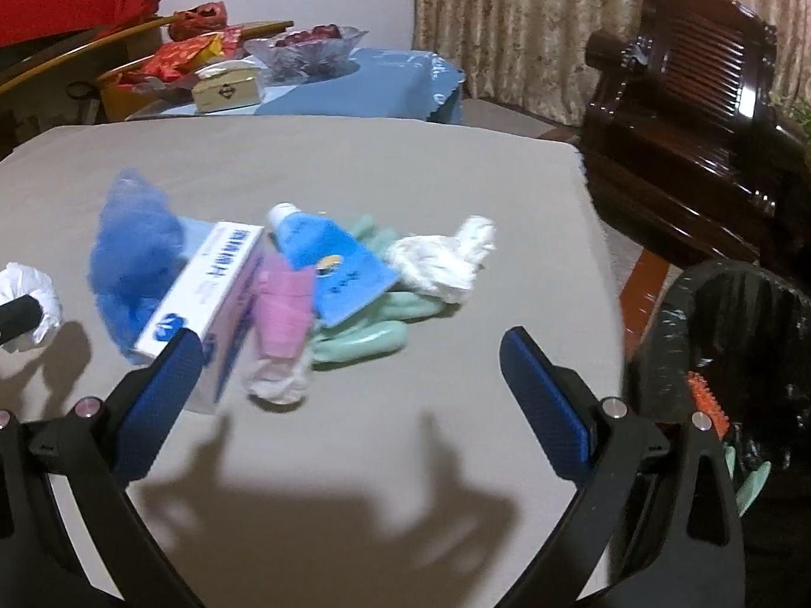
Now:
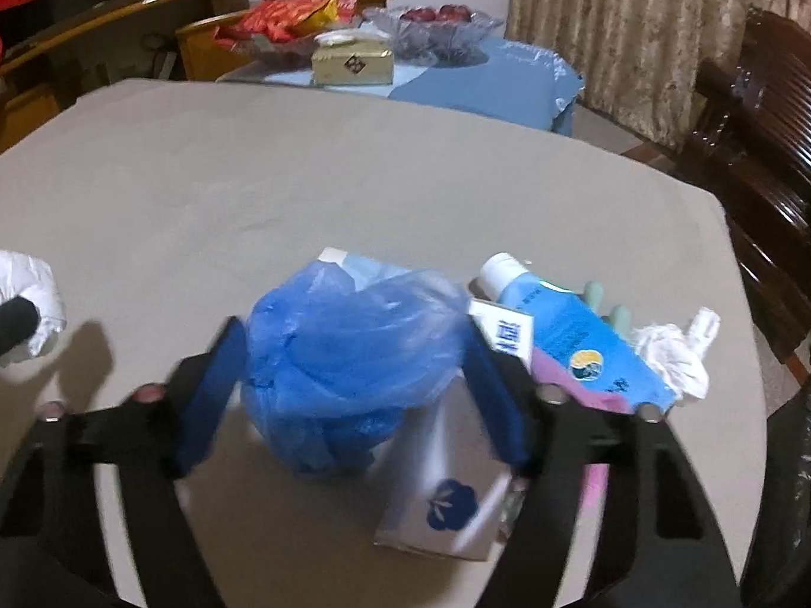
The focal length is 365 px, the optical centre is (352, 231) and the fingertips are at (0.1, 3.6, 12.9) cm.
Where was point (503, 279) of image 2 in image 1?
[278, 219]
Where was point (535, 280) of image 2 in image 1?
[302, 216]
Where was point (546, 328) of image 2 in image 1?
[308, 247]
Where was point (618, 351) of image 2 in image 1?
[356, 253]
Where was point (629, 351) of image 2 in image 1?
[365, 251]
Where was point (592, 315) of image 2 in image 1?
[343, 232]
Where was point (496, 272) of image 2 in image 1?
[274, 215]
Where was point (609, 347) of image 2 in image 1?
[350, 251]
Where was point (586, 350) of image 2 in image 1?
[330, 255]
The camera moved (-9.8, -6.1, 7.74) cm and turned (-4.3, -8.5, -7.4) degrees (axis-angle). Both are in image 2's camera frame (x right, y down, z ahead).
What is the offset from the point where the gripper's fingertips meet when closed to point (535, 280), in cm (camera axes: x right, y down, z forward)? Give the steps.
Same point in image 1: (302, 216)
Lens distortion: too large to triangulate
Estimated depth ≈ 18.9 cm
Right of the camera ≈ 10.5 cm
Down from the camera ≈ 2.8 cm
Offset = (right, down, depth) - fingertips = (10.5, 2.8, 18.9) - (0.1, 3.6, 12.9) = (10.4, -0.8, 6.0) cm
Would closing now pinch that exact spot? no
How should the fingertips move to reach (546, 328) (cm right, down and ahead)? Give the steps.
Same point in image 1: (308, 247)
Lens distortion: too large to triangulate
Estimated depth ≈ 17.0 cm
Right of the camera ≈ 10.4 cm
Down from the camera ≈ 5.2 cm
Offset = (right, down, depth) - fingertips = (10.4, 5.2, 17.0) - (0.1, 3.6, 12.9) = (10.3, 1.6, 4.1) cm
Would closing now pinch that exact spot? no
